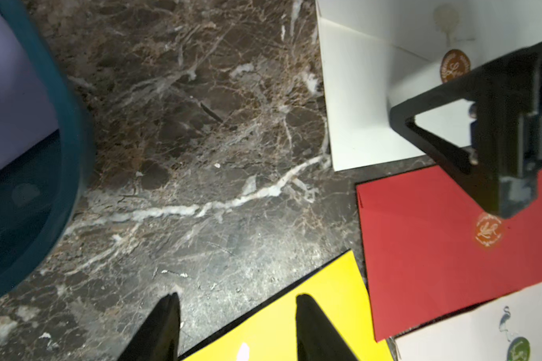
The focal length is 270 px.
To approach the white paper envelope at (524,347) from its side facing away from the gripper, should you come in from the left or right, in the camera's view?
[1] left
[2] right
2
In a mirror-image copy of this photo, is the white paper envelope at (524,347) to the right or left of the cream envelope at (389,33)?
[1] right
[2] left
2
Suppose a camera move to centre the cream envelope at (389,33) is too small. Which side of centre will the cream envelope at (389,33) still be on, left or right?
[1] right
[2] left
1
